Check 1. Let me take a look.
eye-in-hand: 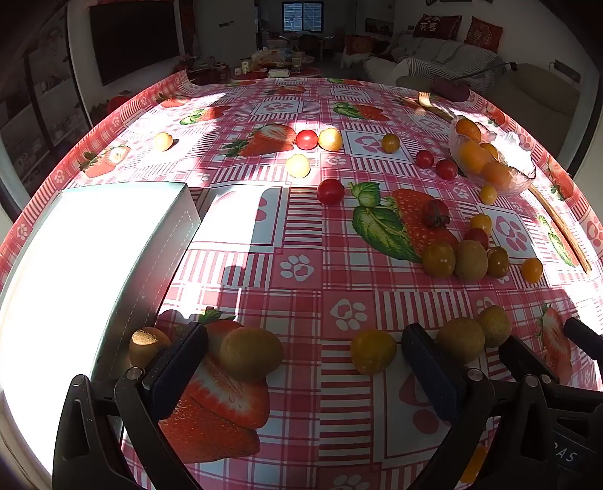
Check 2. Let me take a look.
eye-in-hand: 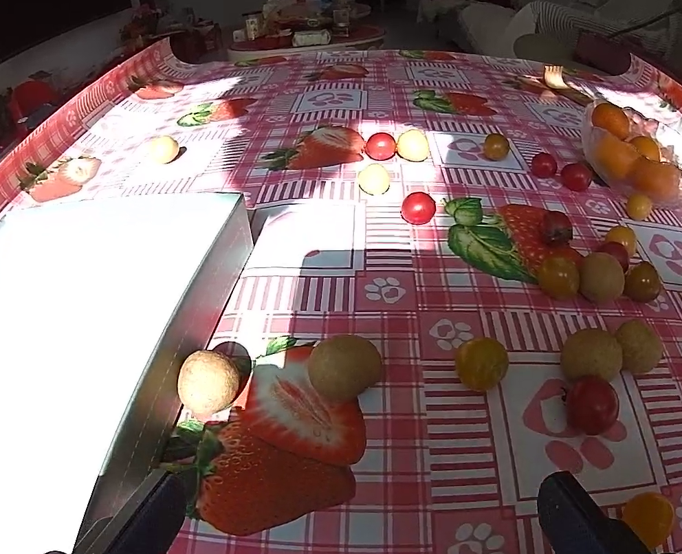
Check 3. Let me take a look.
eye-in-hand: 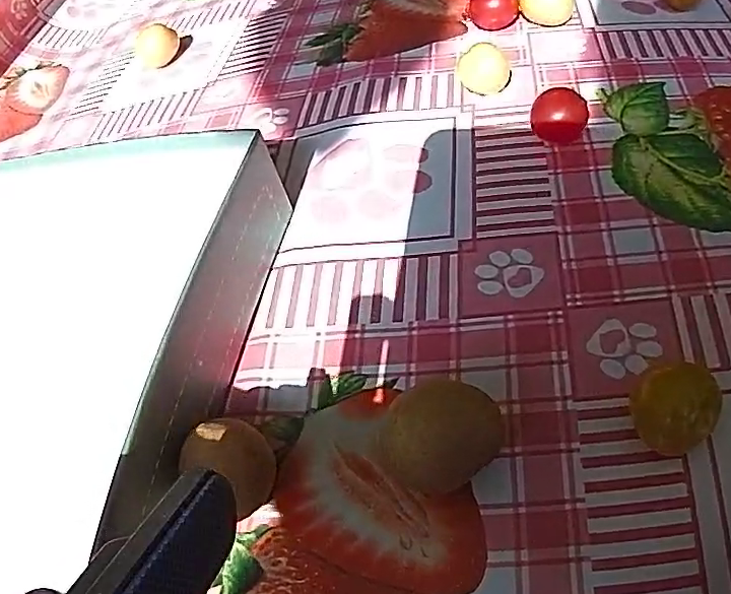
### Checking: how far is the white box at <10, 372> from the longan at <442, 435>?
About 132 mm

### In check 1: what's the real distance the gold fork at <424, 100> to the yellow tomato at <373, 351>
About 510 mm

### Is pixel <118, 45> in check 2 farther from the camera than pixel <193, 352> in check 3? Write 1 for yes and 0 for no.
1

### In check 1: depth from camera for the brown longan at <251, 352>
About 90 mm

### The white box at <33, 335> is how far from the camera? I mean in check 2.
About 176 mm

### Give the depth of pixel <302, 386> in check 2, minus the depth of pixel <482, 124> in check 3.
-51 mm

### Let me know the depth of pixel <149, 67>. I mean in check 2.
About 533 mm

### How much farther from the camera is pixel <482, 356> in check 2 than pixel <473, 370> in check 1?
92 mm

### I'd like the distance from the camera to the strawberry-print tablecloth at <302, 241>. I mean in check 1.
About 147 mm

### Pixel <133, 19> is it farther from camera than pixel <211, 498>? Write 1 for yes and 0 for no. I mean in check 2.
1

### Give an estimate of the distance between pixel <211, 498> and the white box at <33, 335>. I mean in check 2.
About 132 mm

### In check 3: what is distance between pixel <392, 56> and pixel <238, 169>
About 116 mm

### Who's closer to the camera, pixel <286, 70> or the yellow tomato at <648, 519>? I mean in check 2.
The yellow tomato at <648, 519>

